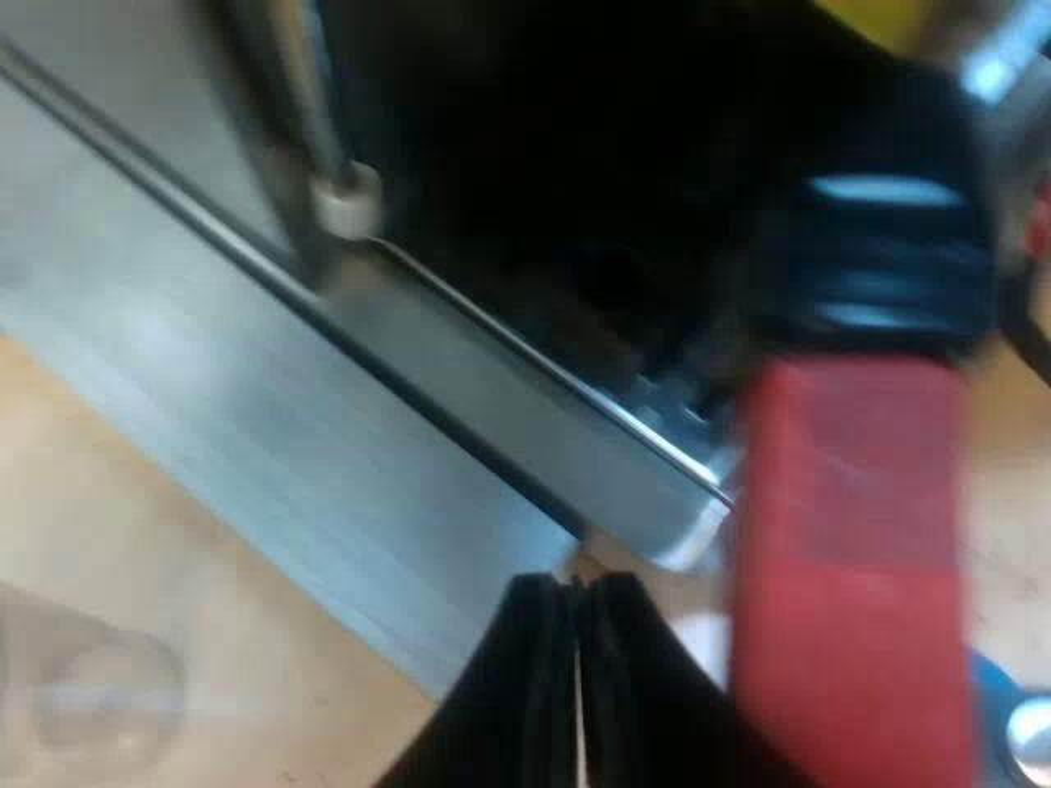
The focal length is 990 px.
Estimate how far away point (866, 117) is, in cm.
10.3
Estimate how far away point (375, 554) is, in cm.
24.0
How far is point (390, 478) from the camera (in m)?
0.245
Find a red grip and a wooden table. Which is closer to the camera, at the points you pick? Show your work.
Red grip: pixel (846, 544), depth ≈ 9.2 cm
Wooden table: pixel (146, 544), depth ≈ 29.2 cm
Depths: 9.2 < 29.2
Closer to the camera: red grip
